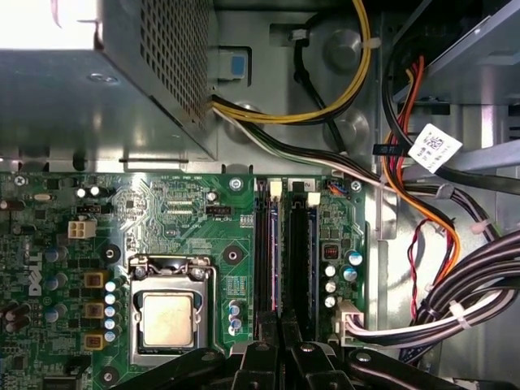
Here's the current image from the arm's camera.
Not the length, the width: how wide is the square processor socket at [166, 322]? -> I'd put it at 3.0 centimeters.
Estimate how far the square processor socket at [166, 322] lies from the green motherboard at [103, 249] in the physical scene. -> The distance is about 5.8 centimeters.
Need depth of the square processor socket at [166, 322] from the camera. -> 18.9 centimeters, roughly.
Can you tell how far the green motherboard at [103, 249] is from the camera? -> Roughly 19.5 centimeters.
